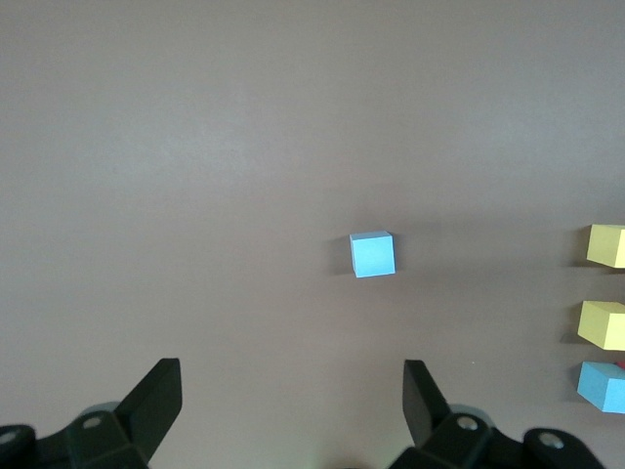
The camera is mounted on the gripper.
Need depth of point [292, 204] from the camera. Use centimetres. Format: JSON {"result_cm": 62.8}
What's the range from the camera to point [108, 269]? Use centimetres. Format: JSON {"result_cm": 64.7}
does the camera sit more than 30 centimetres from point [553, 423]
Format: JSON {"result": true}
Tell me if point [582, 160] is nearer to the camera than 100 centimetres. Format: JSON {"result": true}
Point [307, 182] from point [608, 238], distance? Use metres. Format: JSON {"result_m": 0.487}
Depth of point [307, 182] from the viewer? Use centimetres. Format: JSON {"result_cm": 62.2}
